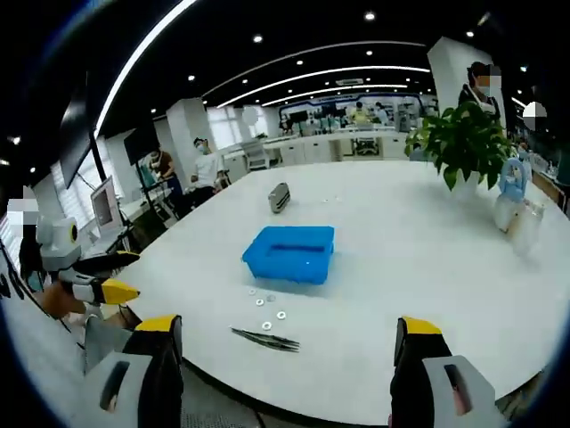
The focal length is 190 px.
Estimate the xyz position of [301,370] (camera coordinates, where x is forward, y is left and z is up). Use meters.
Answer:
(0.193, -0.018, -0.187)

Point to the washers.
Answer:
(259, 302)

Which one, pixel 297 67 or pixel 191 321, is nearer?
pixel 191 321

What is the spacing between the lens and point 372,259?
33.8cm

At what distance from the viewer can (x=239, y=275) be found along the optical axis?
37.3 centimetres

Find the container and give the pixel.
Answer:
(291,252)

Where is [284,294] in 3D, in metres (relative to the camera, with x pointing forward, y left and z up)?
(0.312, 0.005, -0.118)

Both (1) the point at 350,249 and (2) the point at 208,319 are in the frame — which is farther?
(1) the point at 350,249

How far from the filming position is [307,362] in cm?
20.2

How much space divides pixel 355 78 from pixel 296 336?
5509 millimetres

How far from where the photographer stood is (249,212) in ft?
2.01

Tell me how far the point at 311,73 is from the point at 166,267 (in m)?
4.74

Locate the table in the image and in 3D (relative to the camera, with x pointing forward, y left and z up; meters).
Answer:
(427, 251), at (0.311, -0.292, -0.050)

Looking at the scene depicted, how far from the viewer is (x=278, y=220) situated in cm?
53.2

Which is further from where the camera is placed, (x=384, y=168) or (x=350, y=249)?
(x=384, y=168)

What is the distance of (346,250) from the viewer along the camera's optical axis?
0.38m

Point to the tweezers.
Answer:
[264,337]

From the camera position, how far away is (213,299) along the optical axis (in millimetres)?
327

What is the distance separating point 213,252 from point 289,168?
2.272ft

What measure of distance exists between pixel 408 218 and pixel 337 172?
0.45m

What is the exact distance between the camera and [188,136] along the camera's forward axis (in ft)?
9.99
